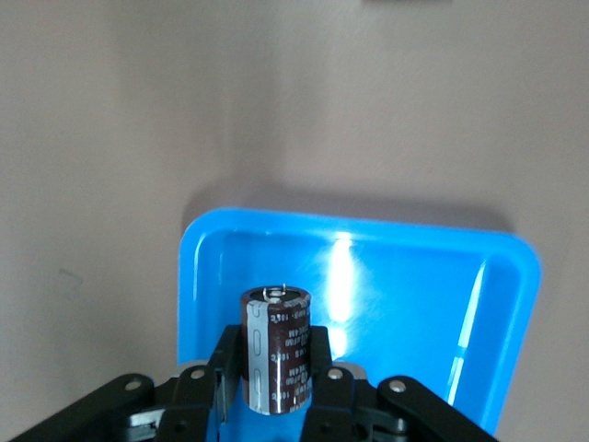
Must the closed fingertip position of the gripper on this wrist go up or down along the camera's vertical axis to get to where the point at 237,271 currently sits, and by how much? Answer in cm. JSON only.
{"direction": "up", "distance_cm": 2.5}

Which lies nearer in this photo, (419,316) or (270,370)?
(270,370)

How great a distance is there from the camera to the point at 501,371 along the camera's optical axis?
27.9 centimetres

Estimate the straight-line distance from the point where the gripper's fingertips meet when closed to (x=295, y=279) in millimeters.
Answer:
126

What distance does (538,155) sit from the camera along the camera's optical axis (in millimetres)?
268

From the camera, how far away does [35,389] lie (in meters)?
0.314

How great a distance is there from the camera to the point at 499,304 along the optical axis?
279 millimetres

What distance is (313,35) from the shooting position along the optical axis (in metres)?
0.245

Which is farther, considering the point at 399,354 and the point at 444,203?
the point at 399,354

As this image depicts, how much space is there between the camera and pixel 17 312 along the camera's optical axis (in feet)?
0.969

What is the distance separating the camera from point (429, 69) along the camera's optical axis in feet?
0.825

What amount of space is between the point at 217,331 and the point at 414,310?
0.543ft

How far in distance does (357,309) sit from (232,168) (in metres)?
0.153

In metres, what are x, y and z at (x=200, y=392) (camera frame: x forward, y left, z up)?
(0.108, 0.030, -0.051)

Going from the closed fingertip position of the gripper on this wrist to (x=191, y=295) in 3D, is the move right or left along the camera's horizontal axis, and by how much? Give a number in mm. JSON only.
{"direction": "left", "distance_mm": 66}

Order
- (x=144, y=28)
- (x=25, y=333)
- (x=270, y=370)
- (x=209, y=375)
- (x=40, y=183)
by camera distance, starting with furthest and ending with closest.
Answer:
1. (x=25, y=333)
2. (x=40, y=183)
3. (x=144, y=28)
4. (x=270, y=370)
5. (x=209, y=375)

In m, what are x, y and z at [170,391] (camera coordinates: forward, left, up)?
(0.116, 0.041, -0.054)

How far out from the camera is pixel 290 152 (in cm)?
26.5

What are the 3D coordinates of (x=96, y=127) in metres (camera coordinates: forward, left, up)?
(0.259, 0.147, 0.071)

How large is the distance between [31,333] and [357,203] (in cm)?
29.4

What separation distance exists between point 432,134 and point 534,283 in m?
0.132

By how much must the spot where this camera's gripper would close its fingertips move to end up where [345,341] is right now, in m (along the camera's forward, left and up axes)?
(0.139, -0.051, -0.037)

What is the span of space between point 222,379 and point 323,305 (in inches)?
6.98

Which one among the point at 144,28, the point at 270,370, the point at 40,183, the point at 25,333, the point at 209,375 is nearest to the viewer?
the point at 209,375

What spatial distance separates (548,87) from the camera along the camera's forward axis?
255 mm

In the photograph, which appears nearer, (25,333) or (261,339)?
(261,339)

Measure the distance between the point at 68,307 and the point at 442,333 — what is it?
0.315 meters
